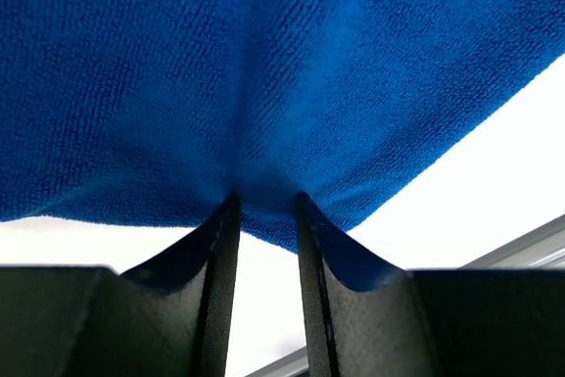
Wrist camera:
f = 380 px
The camera is separated from the blue towel at pixel column 248, row 43 by 9.8 centimeters.
Measured sideways from the fingers, the position of the blue towel at pixel column 248, row 43 is 0.4 centimeters left.
